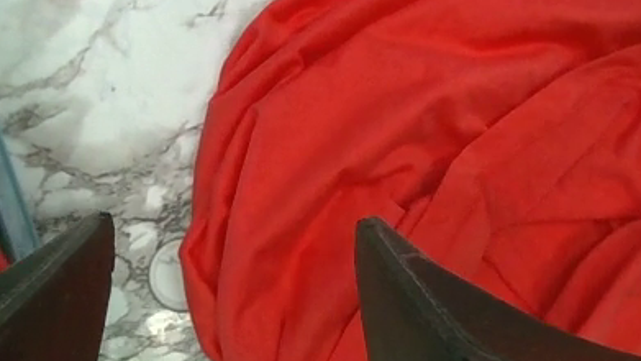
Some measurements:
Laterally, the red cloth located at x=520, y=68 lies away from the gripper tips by 157 millimeters right.
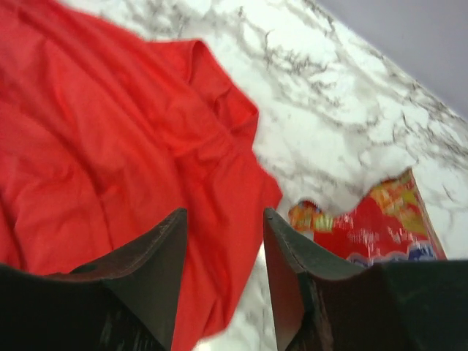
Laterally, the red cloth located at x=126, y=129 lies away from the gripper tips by 120 millimeters left.
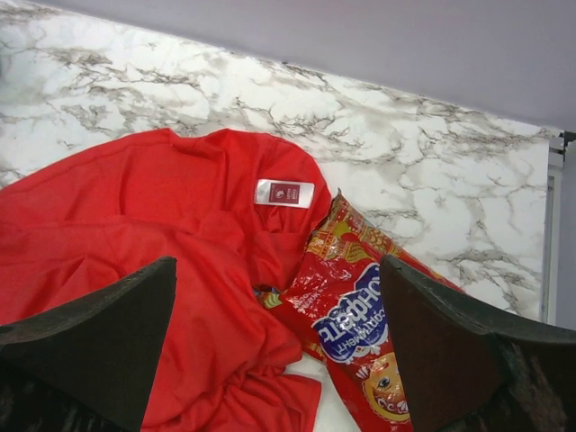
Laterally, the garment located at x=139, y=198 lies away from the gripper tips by 194 millimeters left.
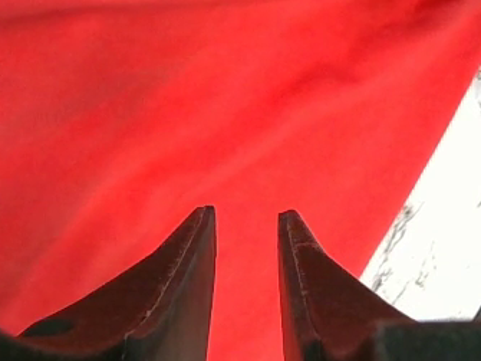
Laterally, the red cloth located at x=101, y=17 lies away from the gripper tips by 46 millimeters left.
